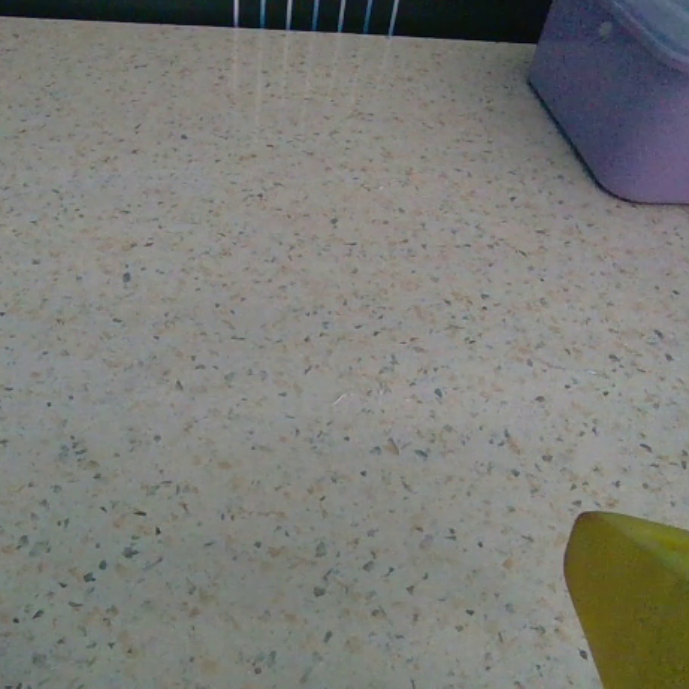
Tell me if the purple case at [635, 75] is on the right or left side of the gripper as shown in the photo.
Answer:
right
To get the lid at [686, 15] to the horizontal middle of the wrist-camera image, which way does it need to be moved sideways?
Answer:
left
